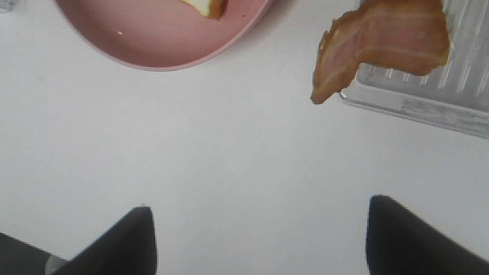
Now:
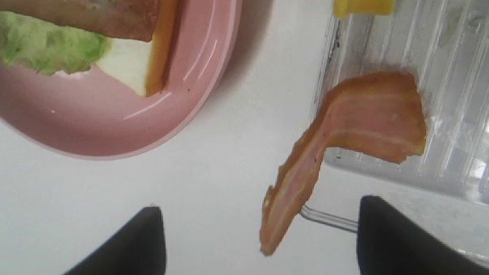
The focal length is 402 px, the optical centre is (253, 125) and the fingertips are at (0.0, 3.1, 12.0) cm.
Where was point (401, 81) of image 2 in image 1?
[429, 1]
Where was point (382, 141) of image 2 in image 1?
[410, 56]
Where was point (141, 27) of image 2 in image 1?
out of view
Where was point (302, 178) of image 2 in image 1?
[344, 60]
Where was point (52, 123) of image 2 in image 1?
[118, 43]
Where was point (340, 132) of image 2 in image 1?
[374, 49]
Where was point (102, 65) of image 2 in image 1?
out of view
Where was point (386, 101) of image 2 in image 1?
[415, 20]
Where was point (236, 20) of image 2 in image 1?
out of view
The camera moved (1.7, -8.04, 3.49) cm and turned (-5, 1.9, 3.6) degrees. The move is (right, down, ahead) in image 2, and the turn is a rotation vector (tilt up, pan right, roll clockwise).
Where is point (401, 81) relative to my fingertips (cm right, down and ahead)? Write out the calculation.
In image 1: (429, 1)
Lens distortion: small
Corrected for the turn = (429, 1) rotated by (5, -1.9, -3.6) degrees = (409, -47)
Disparity in y = -47 - 81 = -128 px
Pixels from centre = -47 - 125 = -172 px
Depth = (focal length × move down - pixels from centre × move ahead) / disparity = (402 × (-8.04) - (-172) × 3.49) / (-128) = (-3232.08 - (-600.28)) / (-128) = -2631.8 / (-128) = 20.6 cm
Right of the camera = (x - centre x) × depth / focal length = (401 - 253) × 20.6 / 402 = 7.6 cm
Down from the camera = (y - centre y) × depth / focal length = (81 - 125) × 20.6 / 402 = -2.3 cm
From the fingertips = (right, down, depth) - fingertips = (7.6, -2.3, 20.6) - (0.0, 3.1, 12.0) = (7.6, -5.4, 8.6) cm
If I closed now, would that point be between the fingertips? no
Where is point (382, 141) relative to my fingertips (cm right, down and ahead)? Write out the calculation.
In image 1: (410, 56)
Lens distortion: small
Corrected for the turn = (410, 56) rotated by (5, -1.9, -3.6) degrees = (392, 11)
Disparity in y = 11 - 141 = -130 px
Pixels from centre = 11 - 125 = -114 px
Depth = (focal length × move down - pixels from centre × move ahead) / disparity = (402 × (-8.04) - (-114) × 3.49) / (-130) = (-3232.08 - (-397.86)) / (-130) = -2834.22 / (-130) = 21.8 cm
Right of the camera = (x - centre x) × depth / focal length = (382 - 253) × 21.8 / 402 = 7.0 cm
Down from the camera = (y - centre y) × depth / focal length = (141 - 125) × 21.8 / 402 = 0.9 cm
From the fingertips = (right, down, depth) - fingertips = (7.0, 0.9, 21.8) - (0.0, 3.1, 12.0) = (7.0, -2.2, 9.8) cm
If I closed now, would that point be between the fingertips? no
